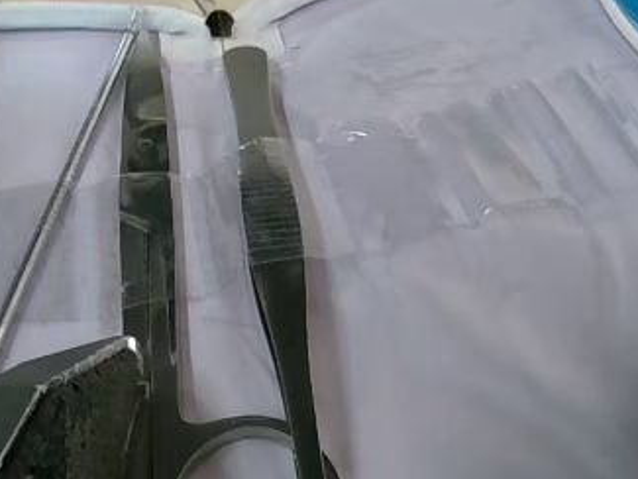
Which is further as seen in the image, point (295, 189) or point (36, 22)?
point (36, 22)

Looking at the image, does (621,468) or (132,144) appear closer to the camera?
(621,468)

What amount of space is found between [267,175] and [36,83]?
56mm

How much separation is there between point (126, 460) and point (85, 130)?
0.230 ft

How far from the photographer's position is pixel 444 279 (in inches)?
4.41

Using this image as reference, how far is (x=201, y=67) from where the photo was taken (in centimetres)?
15.7

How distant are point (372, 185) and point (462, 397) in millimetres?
42

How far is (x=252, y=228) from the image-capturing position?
0.121 metres

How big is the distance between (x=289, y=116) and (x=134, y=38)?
0.134 feet

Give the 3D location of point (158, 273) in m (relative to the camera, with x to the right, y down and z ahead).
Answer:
(-0.024, 0.005, 0.117)

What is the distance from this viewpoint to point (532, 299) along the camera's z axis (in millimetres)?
109

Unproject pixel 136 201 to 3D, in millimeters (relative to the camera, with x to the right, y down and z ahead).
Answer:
(-30, -6, 127)

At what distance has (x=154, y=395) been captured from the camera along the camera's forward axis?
0.101 m

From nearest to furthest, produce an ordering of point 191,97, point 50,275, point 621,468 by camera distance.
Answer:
1. point 621,468
2. point 50,275
3. point 191,97

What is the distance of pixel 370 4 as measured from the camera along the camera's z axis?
6.52 inches

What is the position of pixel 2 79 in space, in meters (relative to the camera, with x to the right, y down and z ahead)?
(-0.061, -0.031, 0.152)

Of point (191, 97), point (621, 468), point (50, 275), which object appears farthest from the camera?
point (191, 97)

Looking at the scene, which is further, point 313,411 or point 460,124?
point 460,124

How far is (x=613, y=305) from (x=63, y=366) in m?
0.073

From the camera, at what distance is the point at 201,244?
12.1 cm

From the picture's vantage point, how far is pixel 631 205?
118 mm

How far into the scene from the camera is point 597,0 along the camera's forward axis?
156mm
